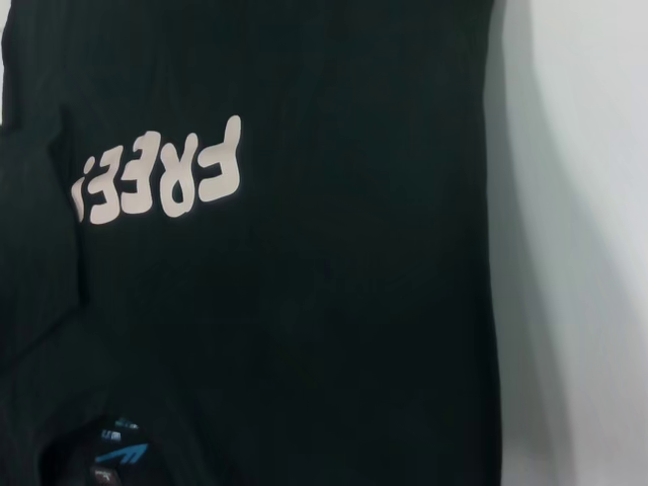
The distance separating the spot at pixel 628,385 and the label at pixel 122,446 is roughly 28.9 cm.
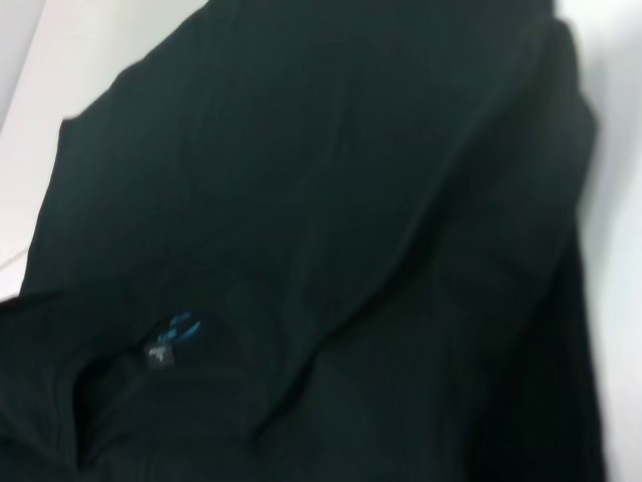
The distance separating the spot at pixel 76,93 and the spot at pixel 574,68 is roughly 60.8 cm.
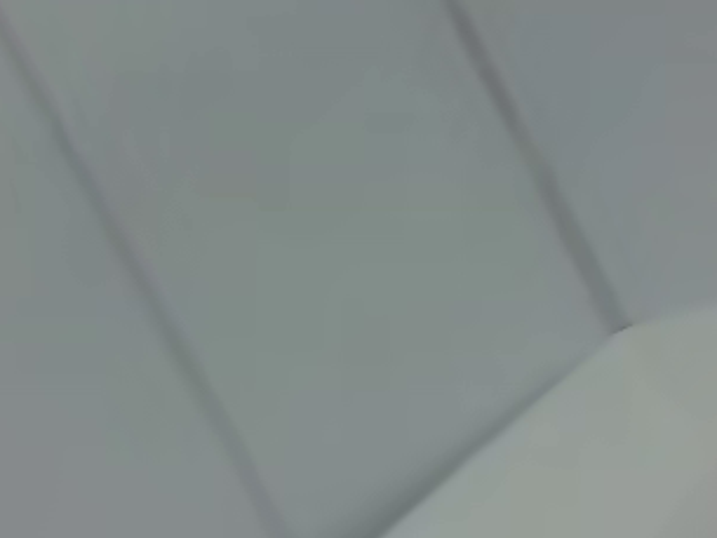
The distance separating the spot at pixel 118,191 and the spot at pixel 384,113 is roughly 25.2 cm.
